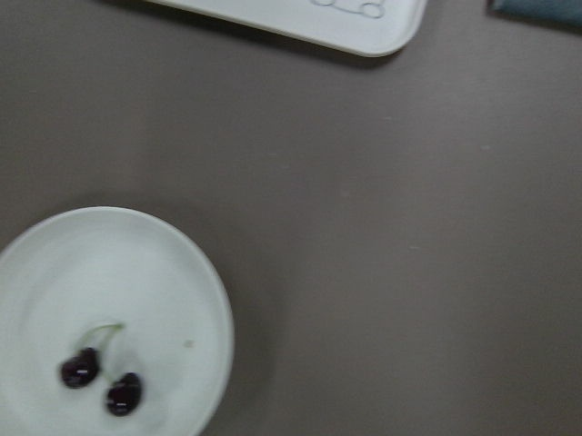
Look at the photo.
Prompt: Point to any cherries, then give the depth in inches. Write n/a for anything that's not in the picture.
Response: (125, 395), 12.0 inches

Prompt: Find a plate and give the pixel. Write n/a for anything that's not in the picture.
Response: (195, 272)

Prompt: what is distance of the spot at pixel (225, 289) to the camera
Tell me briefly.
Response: 12.9 inches, roughly.

